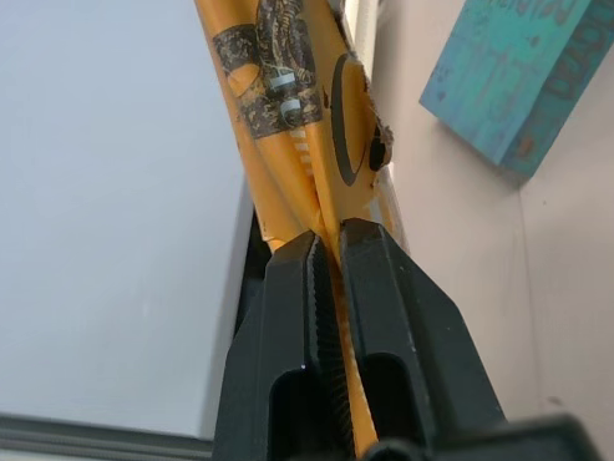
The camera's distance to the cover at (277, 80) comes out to ten centimetres.
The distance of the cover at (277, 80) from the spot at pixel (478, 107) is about thirty-two centimetres.
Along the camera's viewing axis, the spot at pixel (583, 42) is thirty-two centimetres out.
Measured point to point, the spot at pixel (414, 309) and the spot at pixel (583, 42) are thirty-three centimetres apart.
